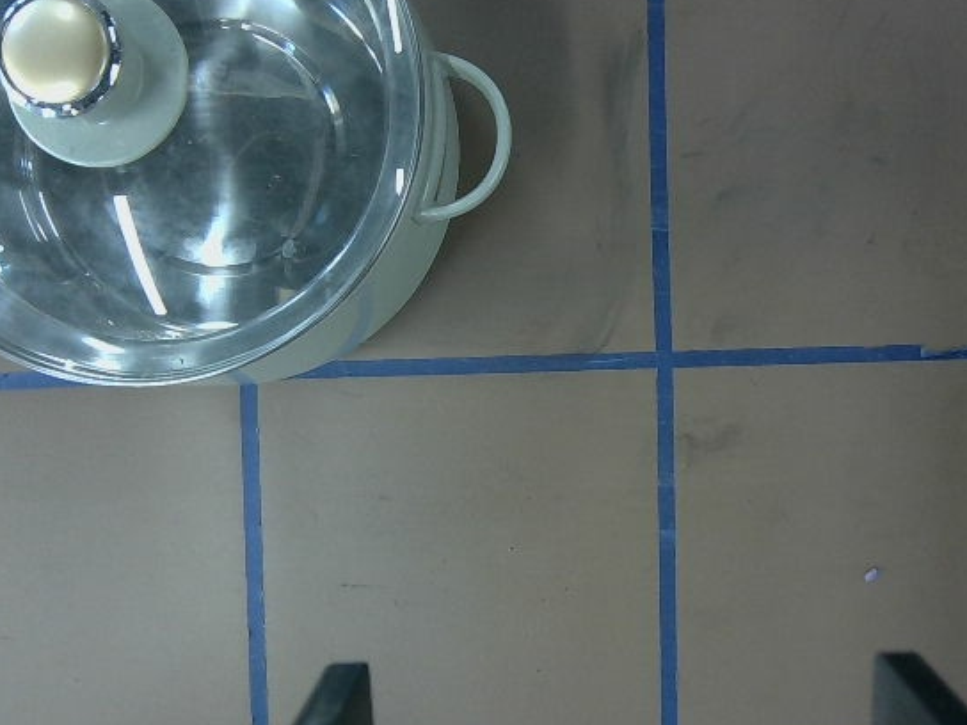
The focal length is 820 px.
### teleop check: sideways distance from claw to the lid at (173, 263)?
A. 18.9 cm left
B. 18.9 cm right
A

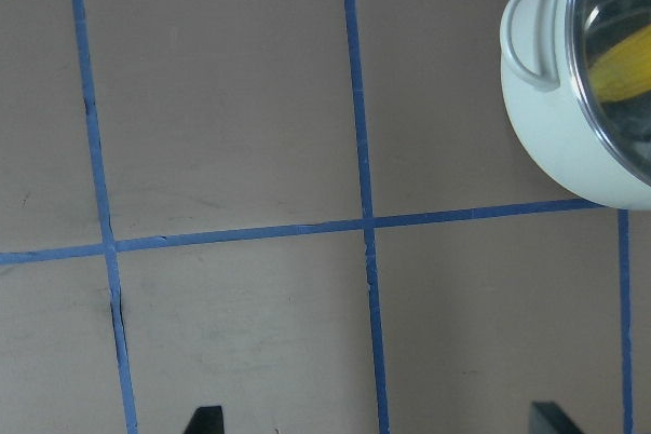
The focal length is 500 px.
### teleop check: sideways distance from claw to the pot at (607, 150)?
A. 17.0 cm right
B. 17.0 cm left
A

